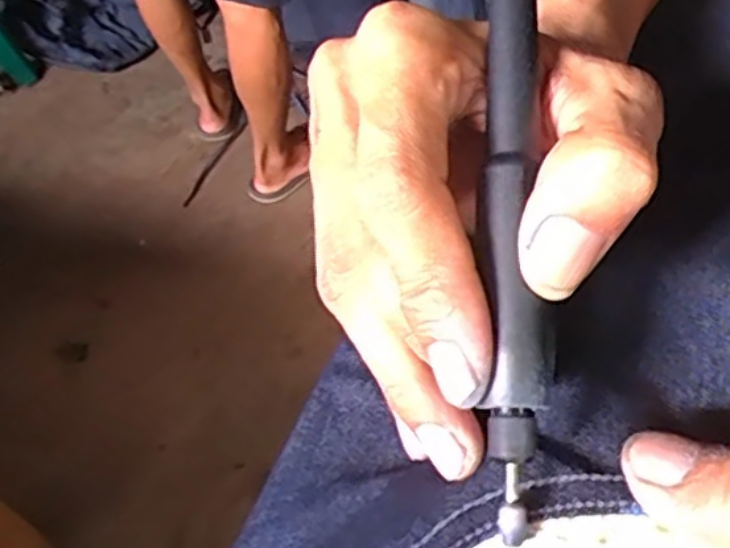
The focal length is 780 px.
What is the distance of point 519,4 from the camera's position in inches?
7.54

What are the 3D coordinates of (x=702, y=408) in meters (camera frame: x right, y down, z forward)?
(0.088, 0.036, 0.197)

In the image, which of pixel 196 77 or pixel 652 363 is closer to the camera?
pixel 652 363

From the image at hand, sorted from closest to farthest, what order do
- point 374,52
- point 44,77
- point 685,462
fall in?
point 685,462 < point 374,52 < point 44,77

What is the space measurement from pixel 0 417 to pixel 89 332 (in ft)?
0.602

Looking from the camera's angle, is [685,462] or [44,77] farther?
[44,77]

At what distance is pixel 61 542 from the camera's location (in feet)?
4.123

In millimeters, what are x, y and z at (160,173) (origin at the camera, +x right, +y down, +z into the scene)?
(-428, -223, 1763)

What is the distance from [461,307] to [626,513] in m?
0.059

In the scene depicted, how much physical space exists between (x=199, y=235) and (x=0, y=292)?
347mm

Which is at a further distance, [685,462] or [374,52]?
[374,52]

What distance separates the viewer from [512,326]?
17.4cm

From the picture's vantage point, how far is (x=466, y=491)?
187mm

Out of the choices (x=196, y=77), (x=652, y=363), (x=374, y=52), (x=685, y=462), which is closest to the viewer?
(x=685, y=462)

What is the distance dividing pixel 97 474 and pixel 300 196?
62.6 centimetres

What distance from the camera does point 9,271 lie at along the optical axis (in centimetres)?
162.5

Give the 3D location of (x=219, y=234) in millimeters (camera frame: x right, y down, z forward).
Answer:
(-277, -85, 1619)

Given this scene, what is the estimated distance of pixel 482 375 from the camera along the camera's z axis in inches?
6.71

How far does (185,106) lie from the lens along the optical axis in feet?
6.261

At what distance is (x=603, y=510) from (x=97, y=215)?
5.379 feet

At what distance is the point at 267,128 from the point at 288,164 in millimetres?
113

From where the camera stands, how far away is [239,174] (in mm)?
1745

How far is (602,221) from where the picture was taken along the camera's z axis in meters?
0.165
